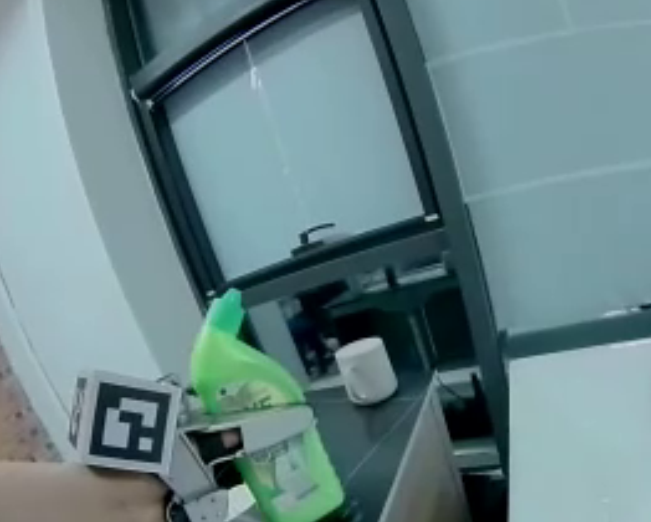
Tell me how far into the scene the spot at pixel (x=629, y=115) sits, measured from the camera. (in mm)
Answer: 828 mm
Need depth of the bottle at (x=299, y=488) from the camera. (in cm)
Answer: 31.2 cm
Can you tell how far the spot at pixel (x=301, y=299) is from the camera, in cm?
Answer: 135.9 cm
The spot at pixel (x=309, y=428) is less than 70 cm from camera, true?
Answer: Yes
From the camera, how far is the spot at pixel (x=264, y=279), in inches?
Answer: 50.9 in
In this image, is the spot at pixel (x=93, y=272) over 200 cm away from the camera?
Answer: No
